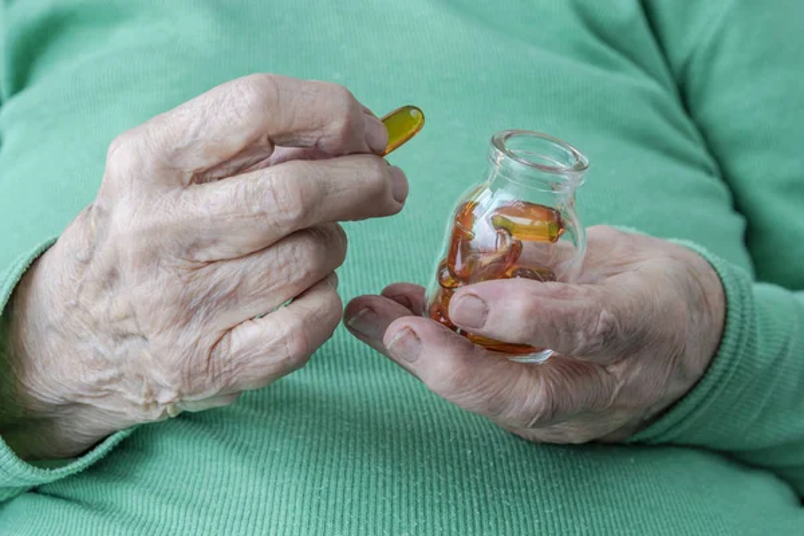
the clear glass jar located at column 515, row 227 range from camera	14.2 in
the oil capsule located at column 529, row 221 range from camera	14.2 in
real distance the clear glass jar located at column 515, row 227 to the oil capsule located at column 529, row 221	0.2 in
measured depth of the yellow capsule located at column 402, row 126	14.2 in
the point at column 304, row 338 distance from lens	13.4 in
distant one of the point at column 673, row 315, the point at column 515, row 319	The point at column 673, row 315
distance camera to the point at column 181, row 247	13.2 in
